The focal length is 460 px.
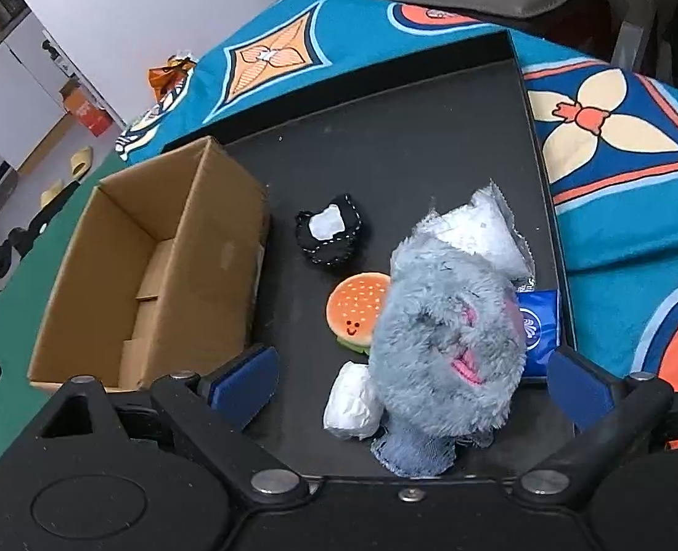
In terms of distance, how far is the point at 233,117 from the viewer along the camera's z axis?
17.46 inches

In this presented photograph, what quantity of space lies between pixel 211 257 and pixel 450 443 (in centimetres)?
19.0

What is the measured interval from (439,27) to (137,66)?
1.268m

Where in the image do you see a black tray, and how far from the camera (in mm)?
[398, 127], 361 mm

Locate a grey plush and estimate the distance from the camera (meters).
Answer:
[447,343], 0.185 meters

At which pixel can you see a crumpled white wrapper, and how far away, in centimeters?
(484, 226), 25.4 centimeters

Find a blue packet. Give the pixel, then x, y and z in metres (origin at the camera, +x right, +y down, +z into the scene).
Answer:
(540, 331), at (0.101, 0.030, 0.217)

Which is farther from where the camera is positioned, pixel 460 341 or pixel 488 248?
pixel 488 248

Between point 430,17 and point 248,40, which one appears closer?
point 430,17

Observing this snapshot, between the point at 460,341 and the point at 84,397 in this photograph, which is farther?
the point at 460,341

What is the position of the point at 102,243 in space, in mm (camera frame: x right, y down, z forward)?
(-213, -24, 371)

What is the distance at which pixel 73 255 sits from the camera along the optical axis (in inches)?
13.56

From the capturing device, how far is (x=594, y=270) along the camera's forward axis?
9.49 inches

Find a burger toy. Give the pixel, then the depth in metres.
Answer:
(357, 309), 0.266 metres

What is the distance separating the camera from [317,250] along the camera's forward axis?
32.1cm

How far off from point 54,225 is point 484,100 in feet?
2.094

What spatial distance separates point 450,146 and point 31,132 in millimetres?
2657

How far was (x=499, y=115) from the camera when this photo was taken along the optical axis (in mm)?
317

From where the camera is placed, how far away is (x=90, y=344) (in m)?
0.344

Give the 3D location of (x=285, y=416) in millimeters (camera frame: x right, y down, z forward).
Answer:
(-36, 90, 285)

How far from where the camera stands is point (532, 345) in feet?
0.710

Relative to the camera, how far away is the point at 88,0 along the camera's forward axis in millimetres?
1090
